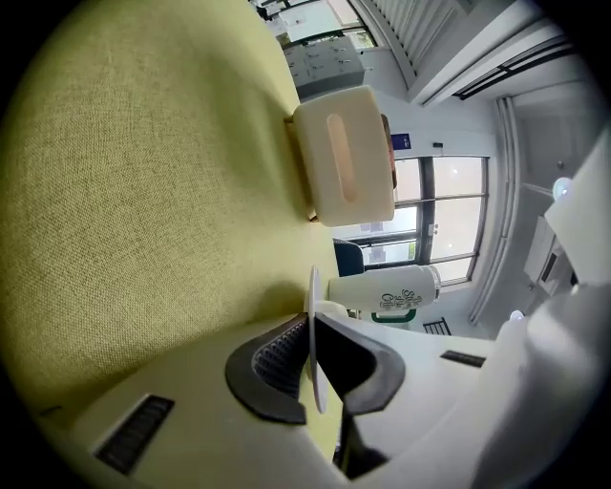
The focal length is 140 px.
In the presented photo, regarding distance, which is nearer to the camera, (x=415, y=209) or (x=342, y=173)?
(x=342, y=173)

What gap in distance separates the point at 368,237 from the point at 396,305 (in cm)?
334.7

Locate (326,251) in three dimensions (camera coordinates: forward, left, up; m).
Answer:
(0.330, -0.042, -0.020)

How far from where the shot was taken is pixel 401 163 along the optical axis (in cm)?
247.2

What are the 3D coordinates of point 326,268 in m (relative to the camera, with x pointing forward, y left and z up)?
(0.312, -0.040, -0.057)

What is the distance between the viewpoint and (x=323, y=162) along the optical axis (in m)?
0.182

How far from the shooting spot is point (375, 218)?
0.645 feet

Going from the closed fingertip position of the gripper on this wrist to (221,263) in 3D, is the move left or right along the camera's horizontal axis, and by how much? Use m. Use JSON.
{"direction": "left", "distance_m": 0.056}

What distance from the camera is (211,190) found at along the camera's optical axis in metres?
0.070

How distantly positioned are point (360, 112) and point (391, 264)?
13.177 ft

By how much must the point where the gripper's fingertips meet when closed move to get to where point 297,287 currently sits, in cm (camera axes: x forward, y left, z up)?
(5.7, 2.0, 0.1)

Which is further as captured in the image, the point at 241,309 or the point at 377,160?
the point at 377,160

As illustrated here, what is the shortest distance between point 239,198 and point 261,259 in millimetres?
48

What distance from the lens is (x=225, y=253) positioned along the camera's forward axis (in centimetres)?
7.8

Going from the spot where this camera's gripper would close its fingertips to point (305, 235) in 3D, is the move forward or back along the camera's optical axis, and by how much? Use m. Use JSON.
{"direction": "forward", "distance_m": 0.102}

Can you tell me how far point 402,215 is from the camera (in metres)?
2.933

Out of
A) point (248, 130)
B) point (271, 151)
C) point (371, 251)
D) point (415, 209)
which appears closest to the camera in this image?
point (248, 130)

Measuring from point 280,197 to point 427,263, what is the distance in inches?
174.34

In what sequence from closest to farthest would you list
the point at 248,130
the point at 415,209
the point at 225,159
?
the point at 225,159
the point at 248,130
the point at 415,209

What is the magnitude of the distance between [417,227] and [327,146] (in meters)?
3.756

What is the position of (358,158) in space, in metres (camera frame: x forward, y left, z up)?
(0.166, -0.065, 0.110)

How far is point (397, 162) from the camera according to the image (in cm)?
248.3

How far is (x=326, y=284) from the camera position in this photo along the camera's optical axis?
300mm

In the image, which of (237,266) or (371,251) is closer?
(237,266)

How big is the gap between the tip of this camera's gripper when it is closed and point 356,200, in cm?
15.2

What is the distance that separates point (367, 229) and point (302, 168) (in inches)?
132.21

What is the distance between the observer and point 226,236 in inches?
3.13
